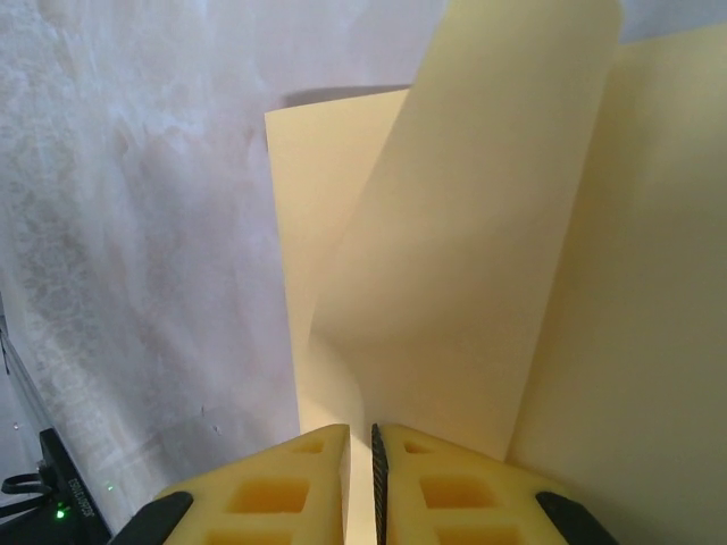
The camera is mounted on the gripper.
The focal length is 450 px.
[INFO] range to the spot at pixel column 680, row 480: 2 inches.
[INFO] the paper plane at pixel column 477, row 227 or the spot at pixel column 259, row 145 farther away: The spot at pixel column 259, row 145.
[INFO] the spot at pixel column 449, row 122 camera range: 3 inches.
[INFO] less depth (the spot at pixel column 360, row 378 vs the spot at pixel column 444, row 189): The spot at pixel column 444, row 189.
